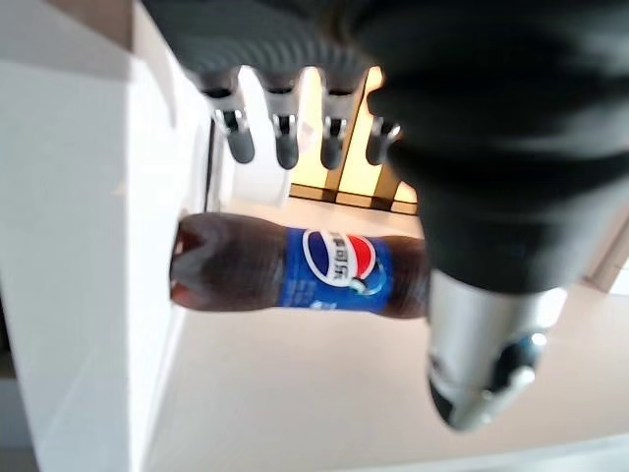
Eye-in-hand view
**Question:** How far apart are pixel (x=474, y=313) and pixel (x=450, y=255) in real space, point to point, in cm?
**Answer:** Straight line: 1.6 centimeters.

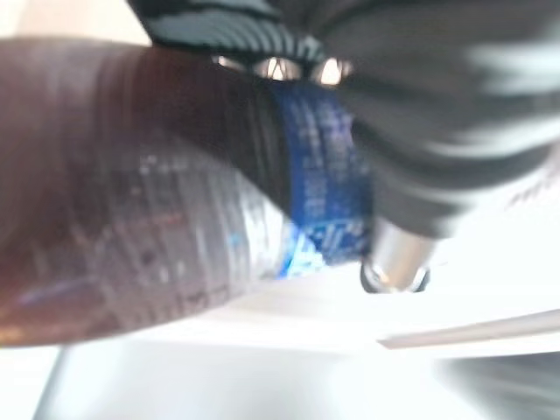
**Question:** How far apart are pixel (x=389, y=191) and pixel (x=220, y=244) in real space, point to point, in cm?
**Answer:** Straight line: 4.0 centimeters.

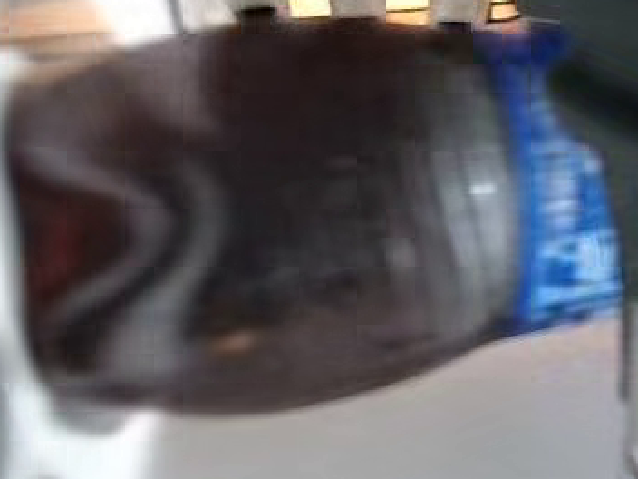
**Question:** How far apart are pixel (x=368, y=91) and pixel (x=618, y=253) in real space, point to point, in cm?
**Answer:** Straight line: 4.4 centimeters.

